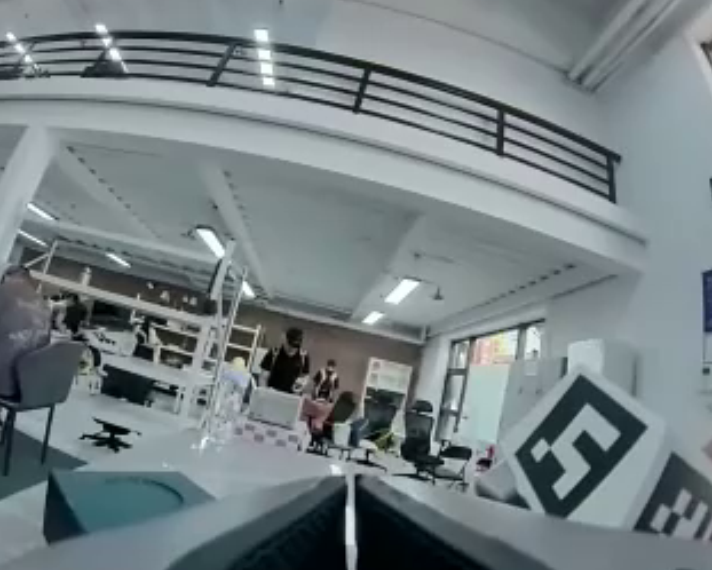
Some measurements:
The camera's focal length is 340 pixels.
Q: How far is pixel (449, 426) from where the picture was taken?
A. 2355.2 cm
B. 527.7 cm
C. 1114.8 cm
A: B.
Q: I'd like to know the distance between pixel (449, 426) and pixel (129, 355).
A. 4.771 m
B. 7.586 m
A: A.
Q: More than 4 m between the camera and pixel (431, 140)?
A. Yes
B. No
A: B.
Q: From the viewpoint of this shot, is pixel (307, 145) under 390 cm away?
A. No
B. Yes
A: B.
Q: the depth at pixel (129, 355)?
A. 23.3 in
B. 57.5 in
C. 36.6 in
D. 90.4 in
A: D.
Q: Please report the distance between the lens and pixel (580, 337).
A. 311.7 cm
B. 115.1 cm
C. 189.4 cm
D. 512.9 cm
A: A.
